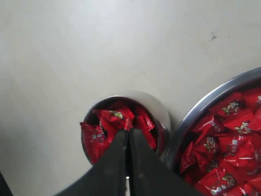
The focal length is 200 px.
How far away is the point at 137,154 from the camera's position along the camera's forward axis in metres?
0.086

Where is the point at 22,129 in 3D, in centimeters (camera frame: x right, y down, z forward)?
(-15.2, 5.6, 28.6)

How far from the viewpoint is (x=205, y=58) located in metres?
0.218

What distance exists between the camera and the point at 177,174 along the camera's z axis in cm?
19.6

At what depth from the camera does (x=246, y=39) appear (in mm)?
207

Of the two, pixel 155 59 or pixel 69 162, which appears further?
pixel 69 162

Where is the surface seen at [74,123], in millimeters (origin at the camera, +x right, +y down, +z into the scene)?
(-72, 44, 262)

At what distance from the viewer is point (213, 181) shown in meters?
0.186

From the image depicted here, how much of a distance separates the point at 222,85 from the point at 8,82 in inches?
11.16

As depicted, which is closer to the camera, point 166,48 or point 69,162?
point 166,48

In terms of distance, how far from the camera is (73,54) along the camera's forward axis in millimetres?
265

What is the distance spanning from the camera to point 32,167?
0.280m

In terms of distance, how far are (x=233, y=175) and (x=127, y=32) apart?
18.6 centimetres

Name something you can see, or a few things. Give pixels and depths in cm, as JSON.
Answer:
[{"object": "bowl", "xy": [203, 107], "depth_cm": 18.3}, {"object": "wrappers", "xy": [230, 108], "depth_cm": 18.9}]

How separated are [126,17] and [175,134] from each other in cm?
14.8

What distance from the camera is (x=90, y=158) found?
0.168 metres

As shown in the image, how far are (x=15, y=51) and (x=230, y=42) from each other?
282mm

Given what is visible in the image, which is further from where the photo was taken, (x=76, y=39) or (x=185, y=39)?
(x=76, y=39)
